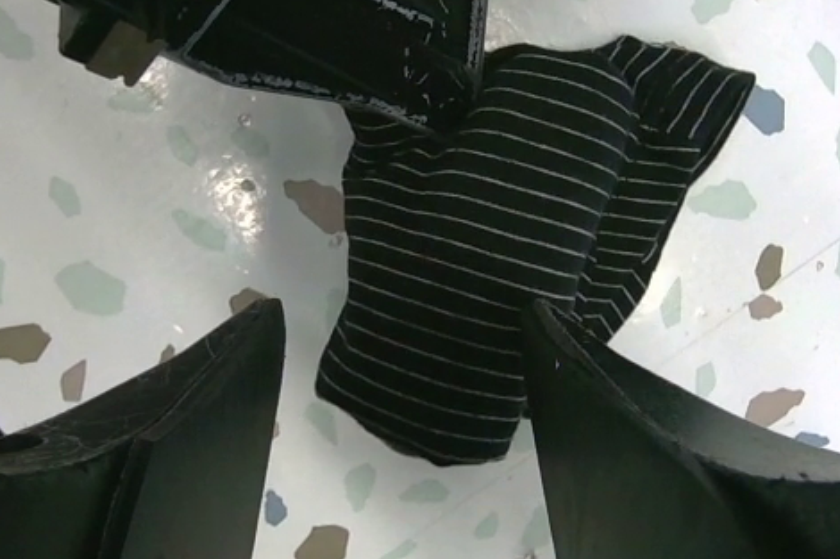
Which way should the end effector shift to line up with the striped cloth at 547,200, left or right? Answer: right
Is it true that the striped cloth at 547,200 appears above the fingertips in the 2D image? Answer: yes
